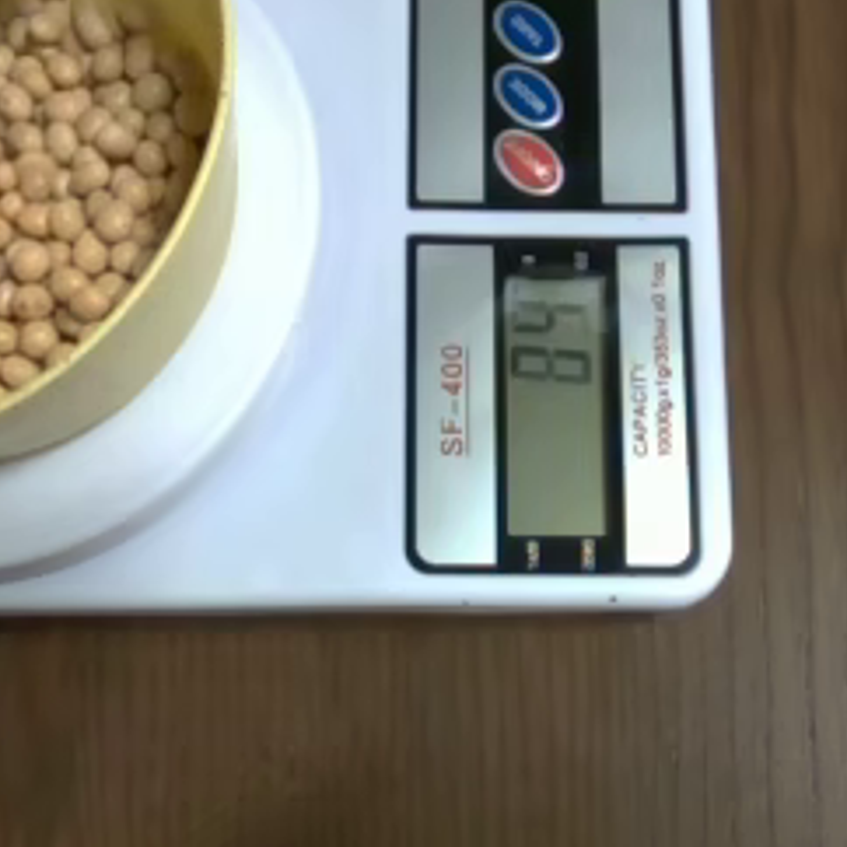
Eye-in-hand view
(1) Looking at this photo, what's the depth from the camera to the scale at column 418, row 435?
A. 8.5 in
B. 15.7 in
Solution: A. 8.5 in
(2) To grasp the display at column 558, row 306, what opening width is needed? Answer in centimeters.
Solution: 1.7 cm
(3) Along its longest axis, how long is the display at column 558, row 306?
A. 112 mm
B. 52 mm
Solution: B. 52 mm
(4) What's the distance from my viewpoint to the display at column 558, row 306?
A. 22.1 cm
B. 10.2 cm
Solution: A. 22.1 cm
